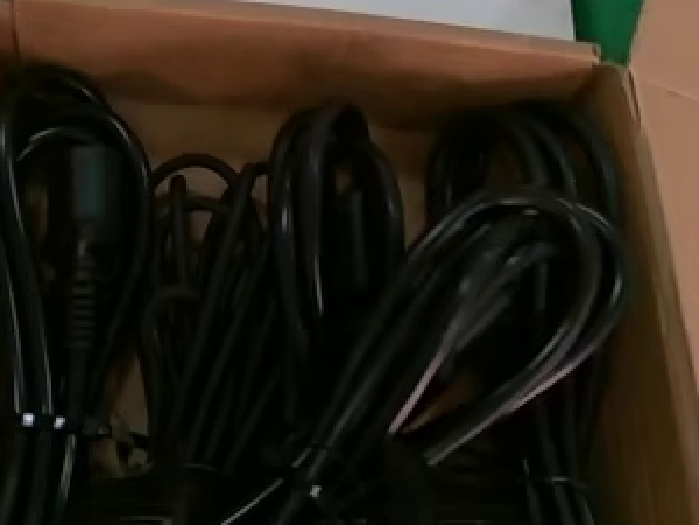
<question>Give me the range from the camera to the surface at (399,306). Answer in centimetres. A rough figure will do.</question>
<answer>22 centimeters.</answer>
<question>Give me the range from the camera to the surface at (455,234). Answer in centimetres. A rough figure will do.</question>
<answer>23 centimeters.</answer>
<question>Give me the range from the camera to the surface at (29,409). Answer in centimetres. A rough figure will do.</question>
<answer>22 centimeters.</answer>
<question>Give me the range from the camera to the surface at (618,390). Answer in centimetres. A rough figure will do.</question>
<answer>28 centimeters.</answer>
